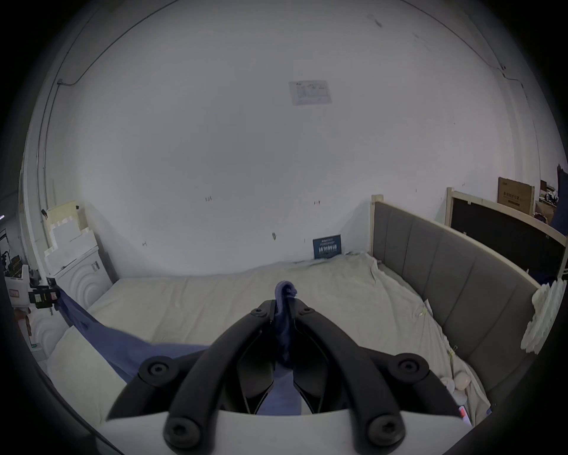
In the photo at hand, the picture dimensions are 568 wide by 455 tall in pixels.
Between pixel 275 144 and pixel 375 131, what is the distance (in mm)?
610

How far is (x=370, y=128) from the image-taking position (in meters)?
0.808

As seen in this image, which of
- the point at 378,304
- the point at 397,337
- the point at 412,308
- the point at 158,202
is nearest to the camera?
the point at 397,337

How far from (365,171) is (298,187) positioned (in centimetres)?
41.6

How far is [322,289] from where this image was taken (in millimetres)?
712

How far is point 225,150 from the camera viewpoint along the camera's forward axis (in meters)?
0.827

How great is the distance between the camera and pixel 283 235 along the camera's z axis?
99.0cm

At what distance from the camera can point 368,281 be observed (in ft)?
2.207

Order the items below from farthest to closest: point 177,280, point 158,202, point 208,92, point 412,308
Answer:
1. point 177,280
2. point 158,202
3. point 208,92
4. point 412,308

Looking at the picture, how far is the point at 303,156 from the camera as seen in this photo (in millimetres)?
858

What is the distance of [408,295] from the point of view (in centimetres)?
49.6

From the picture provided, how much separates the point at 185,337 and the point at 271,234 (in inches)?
27.55

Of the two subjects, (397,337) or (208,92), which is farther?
(208,92)

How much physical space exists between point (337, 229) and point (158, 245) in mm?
1221

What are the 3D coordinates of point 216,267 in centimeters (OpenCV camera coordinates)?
(-45.3, 26.5, 103.9)

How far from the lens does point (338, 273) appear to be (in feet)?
2.626

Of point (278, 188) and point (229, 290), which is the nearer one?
point (229, 290)

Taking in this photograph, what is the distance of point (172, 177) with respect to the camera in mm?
849

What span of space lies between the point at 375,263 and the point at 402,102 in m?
1.073

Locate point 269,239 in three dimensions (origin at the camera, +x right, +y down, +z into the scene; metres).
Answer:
(-0.091, 0.067, 0.993)

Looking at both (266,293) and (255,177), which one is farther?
(255,177)

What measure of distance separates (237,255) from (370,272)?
2.520 ft

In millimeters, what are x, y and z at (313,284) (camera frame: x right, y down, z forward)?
(138, 268, 763)
